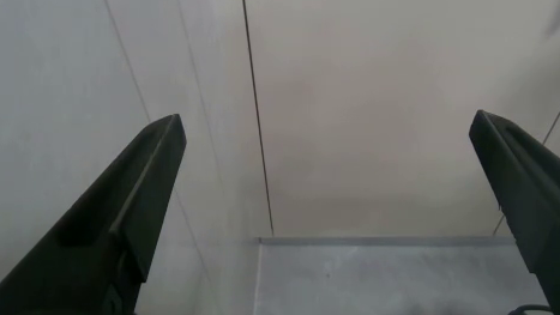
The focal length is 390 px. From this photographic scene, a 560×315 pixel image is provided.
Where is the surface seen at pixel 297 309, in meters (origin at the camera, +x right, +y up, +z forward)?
(0.033, -0.270, 0.701)

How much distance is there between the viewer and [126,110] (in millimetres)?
206

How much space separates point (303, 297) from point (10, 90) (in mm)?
658

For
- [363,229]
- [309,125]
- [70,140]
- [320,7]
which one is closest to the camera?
[70,140]

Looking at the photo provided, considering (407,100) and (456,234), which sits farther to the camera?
(456,234)

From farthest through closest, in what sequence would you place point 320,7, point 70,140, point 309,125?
point 309,125, point 320,7, point 70,140

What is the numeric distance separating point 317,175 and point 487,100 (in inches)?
10.09

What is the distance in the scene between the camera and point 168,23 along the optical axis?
26.7 centimetres

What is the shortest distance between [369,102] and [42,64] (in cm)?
38.9

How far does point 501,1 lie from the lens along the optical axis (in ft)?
1.214

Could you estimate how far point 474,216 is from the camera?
2.172 ft

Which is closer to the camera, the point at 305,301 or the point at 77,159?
the point at 77,159

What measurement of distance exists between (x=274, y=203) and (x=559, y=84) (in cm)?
43.1

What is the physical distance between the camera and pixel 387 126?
50.3 cm

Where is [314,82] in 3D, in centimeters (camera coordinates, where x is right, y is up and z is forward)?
(4.1, 9.0, 45.8)

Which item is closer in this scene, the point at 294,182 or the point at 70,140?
the point at 70,140

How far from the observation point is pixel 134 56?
21.3 centimetres

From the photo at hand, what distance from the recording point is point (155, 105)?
0.801 feet

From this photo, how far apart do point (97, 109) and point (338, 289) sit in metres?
0.632

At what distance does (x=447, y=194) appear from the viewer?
62.0 cm

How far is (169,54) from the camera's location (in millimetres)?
269

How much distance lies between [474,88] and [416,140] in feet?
0.336

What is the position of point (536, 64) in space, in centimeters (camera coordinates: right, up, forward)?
(29.3, 10.7, 42.2)
